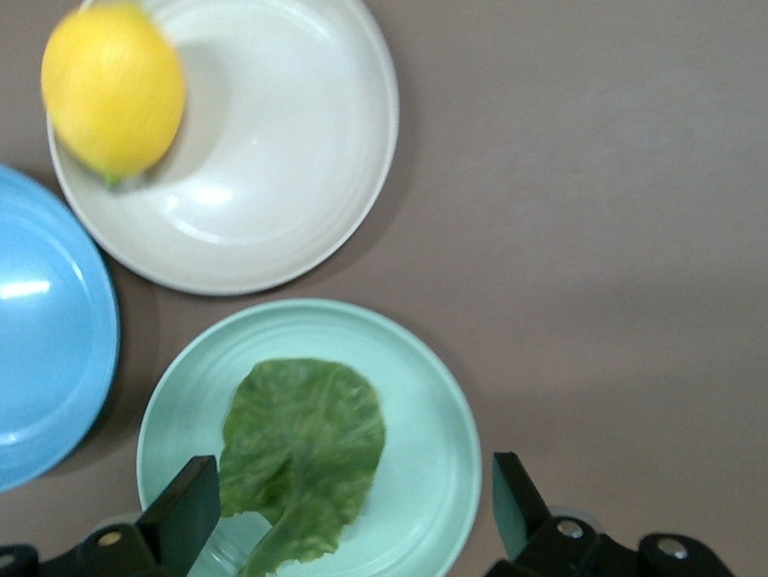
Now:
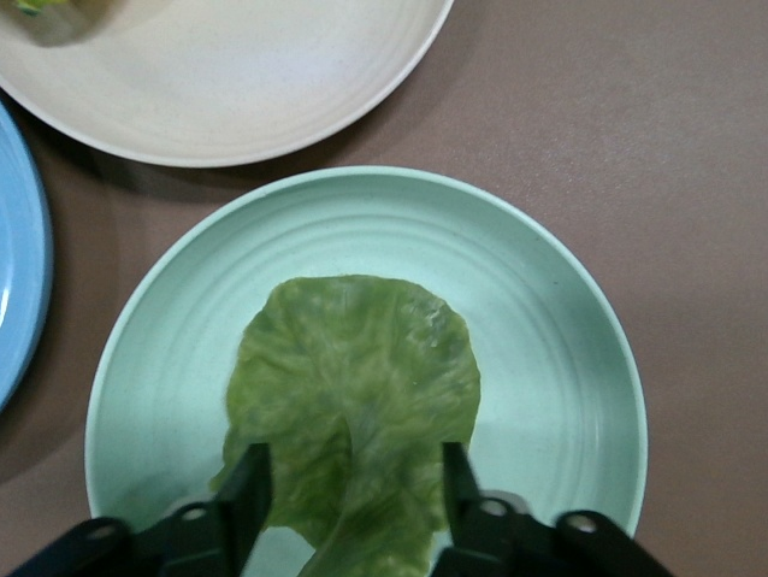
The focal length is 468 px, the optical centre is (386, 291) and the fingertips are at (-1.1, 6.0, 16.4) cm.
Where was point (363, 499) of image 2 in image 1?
[301, 501]
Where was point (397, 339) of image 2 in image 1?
[331, 403]
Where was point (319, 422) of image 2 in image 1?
[278, 452]
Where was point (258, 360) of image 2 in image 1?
[243, 409]
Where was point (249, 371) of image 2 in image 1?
[238, 415]
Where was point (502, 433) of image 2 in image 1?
[398, 467]
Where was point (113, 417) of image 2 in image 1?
[153, 438]
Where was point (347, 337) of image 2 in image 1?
[299, 400]
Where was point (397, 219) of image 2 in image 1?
[336, 328]
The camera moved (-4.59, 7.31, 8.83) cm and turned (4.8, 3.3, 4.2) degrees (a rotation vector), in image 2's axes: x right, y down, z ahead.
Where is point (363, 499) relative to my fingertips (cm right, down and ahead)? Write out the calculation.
In image 1: (301, 501)
Lens distortion: small
Without the rotation = (301, 501) rotated by (-4.8, -3.3, -4.2) degrees = (287, 560)
Parallax in x = 287 - 363 = -76 px
Pixels from centre = 287 - 386 = -99 px
Depth = (focal length · move right - pixels from centre · move ahead) / parallax = (468 · (-4.59) - (-99) · 8.83) / (-76) = (-2148.12 - (-874.17)) / (-76) = -1273.95 / (-76) = 16.8 cm
Right of the camera = (x - centre x) · depth / focal length = (363 - 386) · 16.8 / 468 = -0.8 cm
Down from the camera = (y - centre y) · depth / focal length = (499 - 291) · 16.8 / 468 = 7.5 cm
Offset = (right, down, depth) - fingertips = (-0.8, 7.5, 16.8) - (-1.1, 6.0, 16.4) = (0.3, 1.5, 0.4) cm
Between the fingers? maybe
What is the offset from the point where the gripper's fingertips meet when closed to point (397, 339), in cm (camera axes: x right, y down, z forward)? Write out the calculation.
In image 1: (331, 403)
Lens distortion: small
Without the rotation = (331, 403) rotated by (-4.8, -3.3, -4.2) degrees = (312, 451)
Parallax in y = 451 - 339 = 112 px
Pixels from centre = 451 - 291 = 160 px
Depth = (focal length · move down - pixels from centre · move ahead) / parallax = (468 · 7.31 - 160 · 8.83) / 112 = (3421.08 - 1412.8) / 112 = 2008.28 / 112 = 17.9 cm
Right of the camera = (x - centre x) · depth / focal length = (397 - 386) · 17.9 / 468 = 0.4 cm
Down from the camera = (y - centre y) · depth / focal length = (339 - 291) · 17.9 / 468 = 1.8 cm
Offset = (right, down, depth) - fingertips = (0.4, 1.8, 17.9) - (-1.1, 6.0, 16.4) = (1.5, -4.2, 1.5) cm
Between the fingers? no
